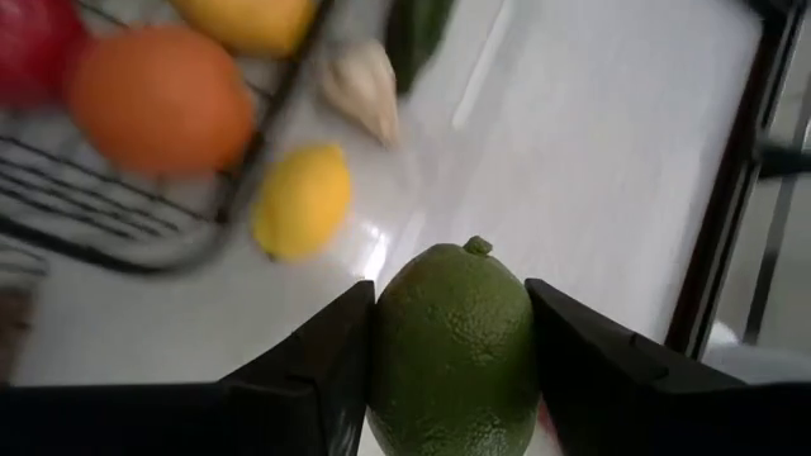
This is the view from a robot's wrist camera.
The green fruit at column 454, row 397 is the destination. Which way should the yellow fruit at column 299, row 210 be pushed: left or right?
Right
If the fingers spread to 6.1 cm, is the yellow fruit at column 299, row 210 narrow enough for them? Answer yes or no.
Yes
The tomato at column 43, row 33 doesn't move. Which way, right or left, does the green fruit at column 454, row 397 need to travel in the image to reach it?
Left
